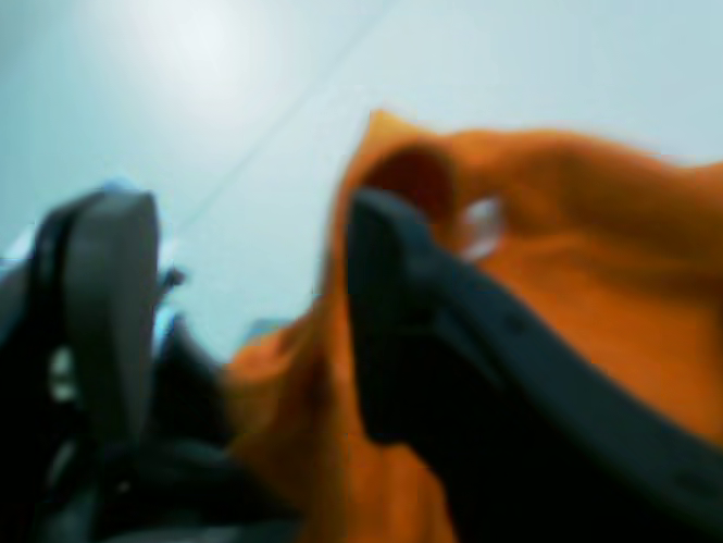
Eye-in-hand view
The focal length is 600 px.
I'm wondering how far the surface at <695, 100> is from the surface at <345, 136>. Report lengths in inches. 6.0 inches
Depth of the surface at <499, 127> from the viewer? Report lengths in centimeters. 29.7 centimeters
